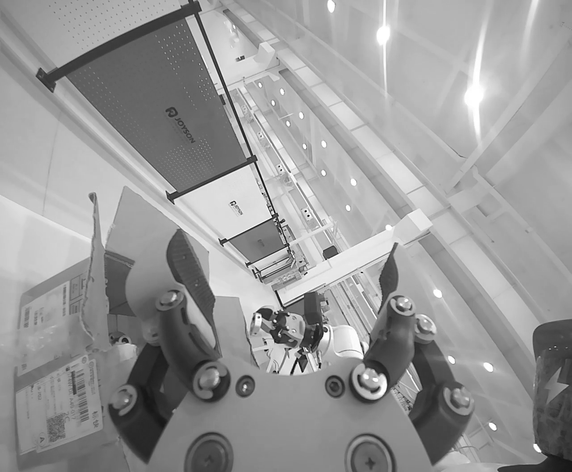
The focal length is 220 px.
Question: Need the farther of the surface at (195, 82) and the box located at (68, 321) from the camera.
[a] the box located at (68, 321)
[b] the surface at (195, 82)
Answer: [b]

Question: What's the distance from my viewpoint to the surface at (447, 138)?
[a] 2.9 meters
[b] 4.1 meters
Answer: [b]

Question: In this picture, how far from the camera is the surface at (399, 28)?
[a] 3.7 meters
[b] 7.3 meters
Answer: [a]

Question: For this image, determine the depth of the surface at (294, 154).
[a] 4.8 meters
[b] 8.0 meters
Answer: [b]

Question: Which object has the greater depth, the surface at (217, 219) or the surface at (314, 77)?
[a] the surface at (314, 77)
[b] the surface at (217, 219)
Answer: [a]

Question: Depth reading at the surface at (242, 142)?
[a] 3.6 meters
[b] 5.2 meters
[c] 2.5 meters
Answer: [c]

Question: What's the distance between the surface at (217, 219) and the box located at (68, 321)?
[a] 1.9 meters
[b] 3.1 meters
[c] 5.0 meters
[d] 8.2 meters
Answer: [b]

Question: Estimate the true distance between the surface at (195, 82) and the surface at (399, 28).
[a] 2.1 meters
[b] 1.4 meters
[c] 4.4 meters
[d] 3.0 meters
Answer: [c]

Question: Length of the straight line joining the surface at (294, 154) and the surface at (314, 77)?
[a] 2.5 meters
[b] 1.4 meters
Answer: [a]

